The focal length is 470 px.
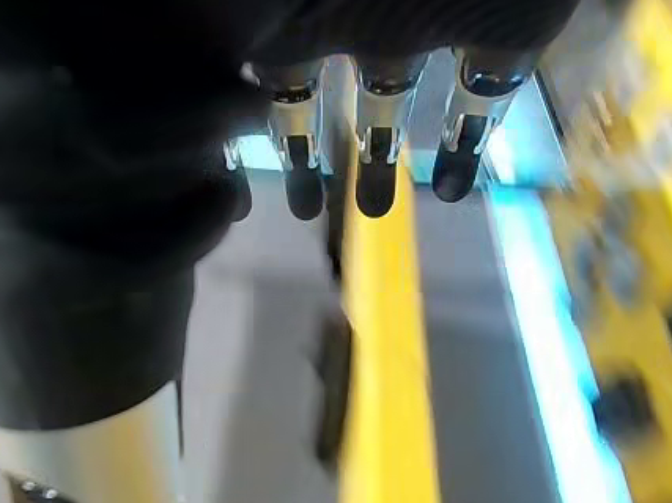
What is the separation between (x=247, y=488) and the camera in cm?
95.2

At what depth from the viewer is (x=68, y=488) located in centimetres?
7.6

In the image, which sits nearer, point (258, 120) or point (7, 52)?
point (7, 52)

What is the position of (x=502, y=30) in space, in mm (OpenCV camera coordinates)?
(24, -31, 70)

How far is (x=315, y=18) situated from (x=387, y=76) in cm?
6.7

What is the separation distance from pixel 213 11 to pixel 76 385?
5.1 cm

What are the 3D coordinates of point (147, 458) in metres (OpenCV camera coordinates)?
(-0.033, 0.036, 0.080)

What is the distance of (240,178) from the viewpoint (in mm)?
72

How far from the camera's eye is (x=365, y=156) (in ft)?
0.504

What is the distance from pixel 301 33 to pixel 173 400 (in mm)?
61

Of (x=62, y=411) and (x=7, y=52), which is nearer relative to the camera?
(x=7, y=52)

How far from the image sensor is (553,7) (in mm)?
68

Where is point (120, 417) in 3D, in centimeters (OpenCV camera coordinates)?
(-3.3, 2.5, 7.1)

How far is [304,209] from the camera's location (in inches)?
6.43

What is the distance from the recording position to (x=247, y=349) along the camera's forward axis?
1.133m

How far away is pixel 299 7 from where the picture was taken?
0.179 ft

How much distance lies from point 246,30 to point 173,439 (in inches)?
2.77

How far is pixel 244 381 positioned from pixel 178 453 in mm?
1044

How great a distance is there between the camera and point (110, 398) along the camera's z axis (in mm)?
68

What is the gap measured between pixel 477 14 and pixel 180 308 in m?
0.059
